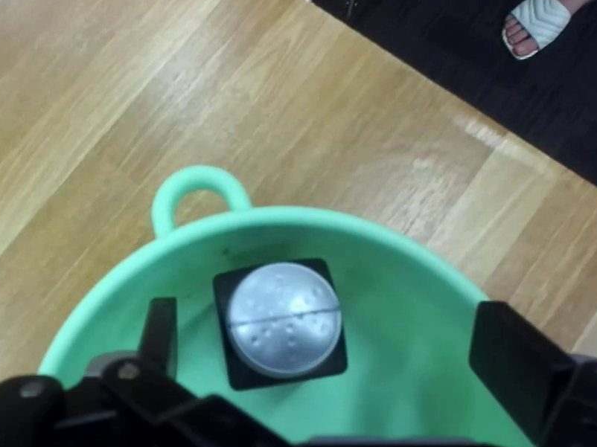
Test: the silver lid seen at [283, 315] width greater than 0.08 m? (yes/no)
No.

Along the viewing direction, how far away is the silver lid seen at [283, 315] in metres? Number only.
0.159

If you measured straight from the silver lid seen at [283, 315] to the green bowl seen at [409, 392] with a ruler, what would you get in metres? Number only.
0.072

